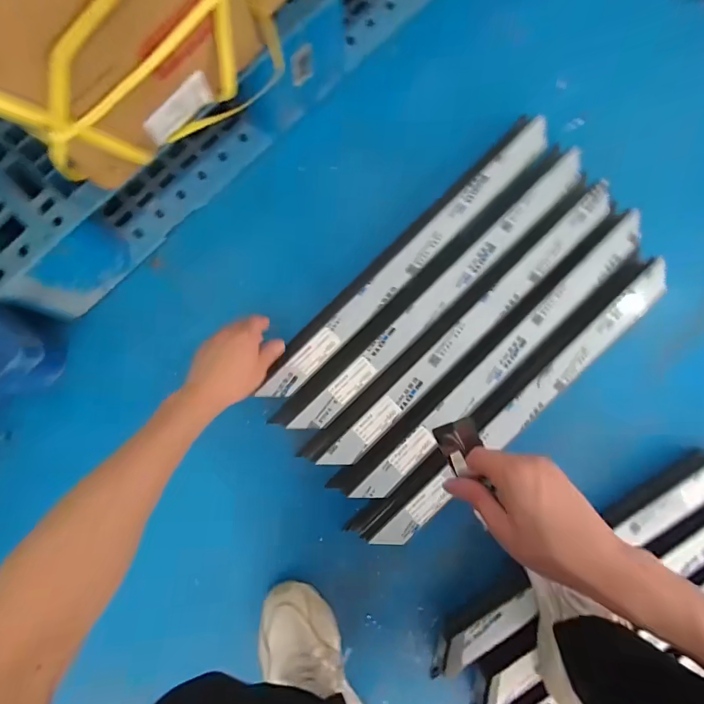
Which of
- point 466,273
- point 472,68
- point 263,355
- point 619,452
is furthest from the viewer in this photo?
point 472,68

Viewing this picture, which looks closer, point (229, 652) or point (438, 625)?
point (229, 652)

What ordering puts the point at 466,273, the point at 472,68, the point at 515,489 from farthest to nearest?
the point at 472,68 → the point at 466,273 → the point at 515,489

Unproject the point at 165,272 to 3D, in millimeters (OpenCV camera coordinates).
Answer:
(-295, -125, 613)

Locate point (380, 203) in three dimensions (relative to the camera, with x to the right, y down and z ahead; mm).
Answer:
(77, -407, 1066)

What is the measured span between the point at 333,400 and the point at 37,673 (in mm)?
379

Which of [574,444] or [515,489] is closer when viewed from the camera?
[515,489]

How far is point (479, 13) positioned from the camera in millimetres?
799

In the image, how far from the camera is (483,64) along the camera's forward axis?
0.859m

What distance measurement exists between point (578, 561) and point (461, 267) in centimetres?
40.6

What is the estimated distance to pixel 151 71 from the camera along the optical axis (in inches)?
14.23

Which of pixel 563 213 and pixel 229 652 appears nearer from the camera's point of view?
pixel 229 652

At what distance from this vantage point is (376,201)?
1064 mm

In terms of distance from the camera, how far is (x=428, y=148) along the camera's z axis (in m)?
0.994

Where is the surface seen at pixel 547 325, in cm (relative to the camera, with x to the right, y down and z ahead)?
(28.6, -3.9, 56.6)

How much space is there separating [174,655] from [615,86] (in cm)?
121.2

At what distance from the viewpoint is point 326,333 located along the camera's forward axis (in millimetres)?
559

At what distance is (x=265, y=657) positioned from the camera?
20.95 inches

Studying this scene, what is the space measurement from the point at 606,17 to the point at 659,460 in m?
0.802

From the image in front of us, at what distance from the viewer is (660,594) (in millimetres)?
254

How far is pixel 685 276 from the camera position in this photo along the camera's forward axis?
89.1 centimetres

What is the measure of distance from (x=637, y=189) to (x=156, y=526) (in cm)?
112.4

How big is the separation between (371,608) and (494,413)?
1.143ft
